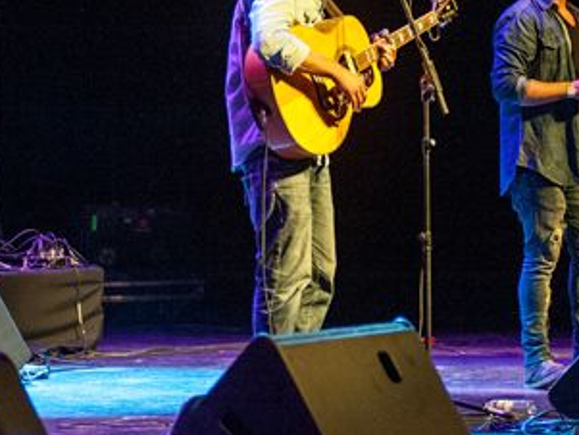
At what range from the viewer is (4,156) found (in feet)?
41.2

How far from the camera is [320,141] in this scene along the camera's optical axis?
6522mm

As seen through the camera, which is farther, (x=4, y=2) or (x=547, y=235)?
(x=4, y=2)

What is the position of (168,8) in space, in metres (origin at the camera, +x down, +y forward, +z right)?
(-1.51, 12.44, -0.88)

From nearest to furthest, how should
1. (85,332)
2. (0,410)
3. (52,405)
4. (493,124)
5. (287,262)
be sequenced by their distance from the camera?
(0,410) < (287,262) < (52,405) < (85,332) < (493,124)

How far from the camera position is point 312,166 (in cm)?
652

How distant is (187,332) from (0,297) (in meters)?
3.16

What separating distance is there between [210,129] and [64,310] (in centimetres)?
299

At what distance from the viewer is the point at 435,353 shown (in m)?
10.1

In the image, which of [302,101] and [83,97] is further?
[83,97]

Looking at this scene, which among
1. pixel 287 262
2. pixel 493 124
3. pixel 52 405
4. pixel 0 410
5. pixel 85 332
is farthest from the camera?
pixel 493 124

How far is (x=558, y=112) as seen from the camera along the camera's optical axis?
7785mm

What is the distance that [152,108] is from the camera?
1253cm

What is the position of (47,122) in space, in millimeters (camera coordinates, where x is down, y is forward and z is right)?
(-696, 12581, -1772)

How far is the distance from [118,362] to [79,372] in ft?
1.72

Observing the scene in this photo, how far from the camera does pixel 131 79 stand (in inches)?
493

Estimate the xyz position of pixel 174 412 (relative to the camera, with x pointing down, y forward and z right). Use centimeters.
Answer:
(82, 727, -48)

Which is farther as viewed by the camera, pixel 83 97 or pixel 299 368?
pixel 83 97

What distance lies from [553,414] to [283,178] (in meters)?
1.51

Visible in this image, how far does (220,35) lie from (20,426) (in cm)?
833

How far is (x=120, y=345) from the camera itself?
35.5ft

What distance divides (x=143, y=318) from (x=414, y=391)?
290 inches

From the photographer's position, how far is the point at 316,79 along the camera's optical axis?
661 centimetres
